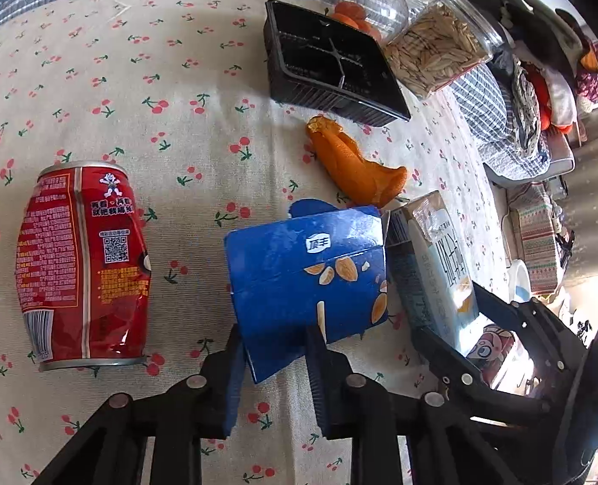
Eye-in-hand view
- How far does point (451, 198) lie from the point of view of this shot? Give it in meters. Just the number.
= 0.235
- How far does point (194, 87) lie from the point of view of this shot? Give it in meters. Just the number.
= 0.140
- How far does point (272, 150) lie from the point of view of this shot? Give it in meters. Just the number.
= 0.150
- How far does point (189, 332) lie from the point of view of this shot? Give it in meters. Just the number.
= 0.112
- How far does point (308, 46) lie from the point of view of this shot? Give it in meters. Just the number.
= 0.156
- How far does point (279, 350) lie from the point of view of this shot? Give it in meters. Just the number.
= 0.107
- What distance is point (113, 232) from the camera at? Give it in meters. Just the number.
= 0.082
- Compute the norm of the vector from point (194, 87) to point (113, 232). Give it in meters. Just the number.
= 0.114
